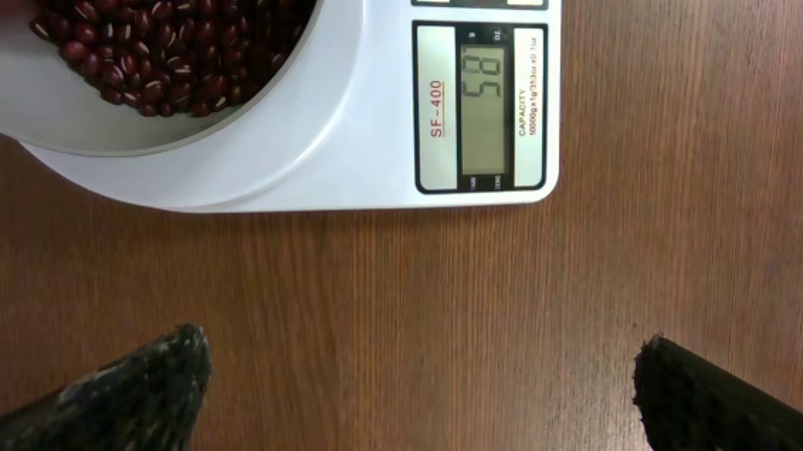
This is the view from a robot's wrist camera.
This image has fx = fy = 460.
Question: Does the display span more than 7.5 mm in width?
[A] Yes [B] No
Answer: [A]

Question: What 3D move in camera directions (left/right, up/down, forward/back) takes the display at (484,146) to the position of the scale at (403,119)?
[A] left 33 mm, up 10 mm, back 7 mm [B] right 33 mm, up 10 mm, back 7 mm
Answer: [A]

